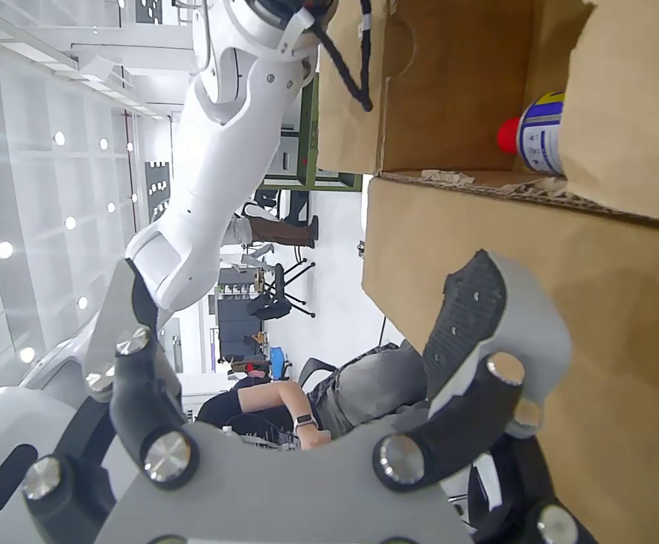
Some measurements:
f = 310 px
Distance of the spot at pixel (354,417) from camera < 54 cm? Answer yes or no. no
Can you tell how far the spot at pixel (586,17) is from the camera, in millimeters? 233 mm
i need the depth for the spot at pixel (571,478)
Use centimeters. 13.5 cm
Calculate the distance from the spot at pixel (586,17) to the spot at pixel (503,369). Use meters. 0.326 m
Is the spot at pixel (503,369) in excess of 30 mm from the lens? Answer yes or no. yes
